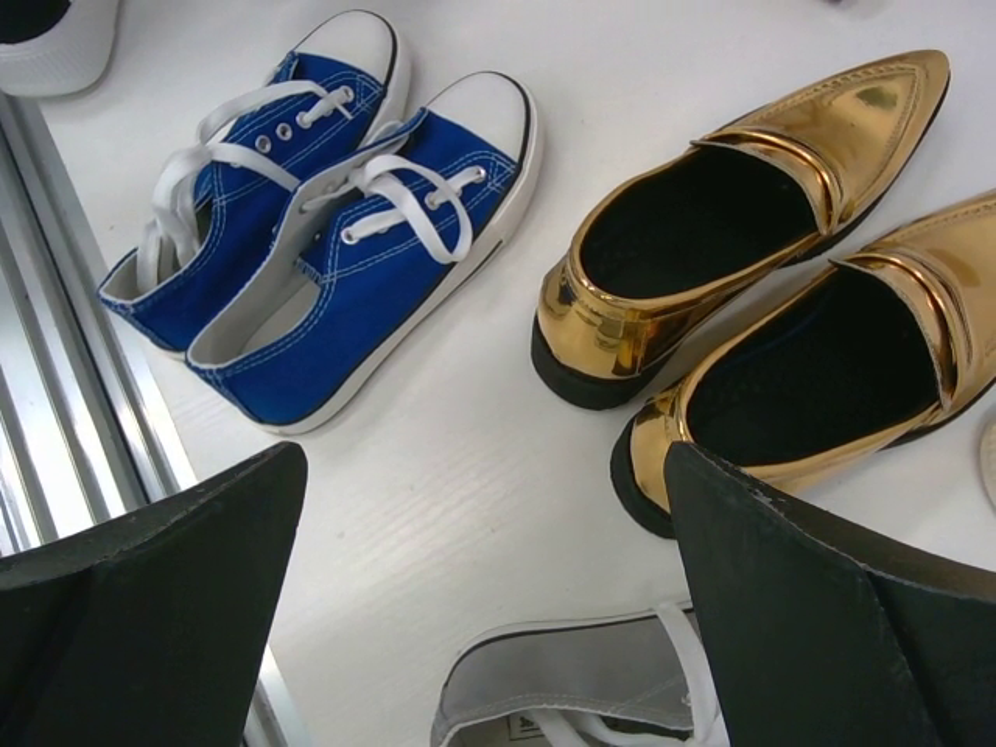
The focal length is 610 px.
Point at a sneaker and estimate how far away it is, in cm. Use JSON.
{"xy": [364, 260], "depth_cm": 31.6}
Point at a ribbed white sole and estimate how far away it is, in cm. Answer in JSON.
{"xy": [64, 61], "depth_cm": 40.6}
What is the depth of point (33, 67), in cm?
40.0
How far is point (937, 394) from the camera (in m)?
0.251
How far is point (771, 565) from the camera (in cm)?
9.4
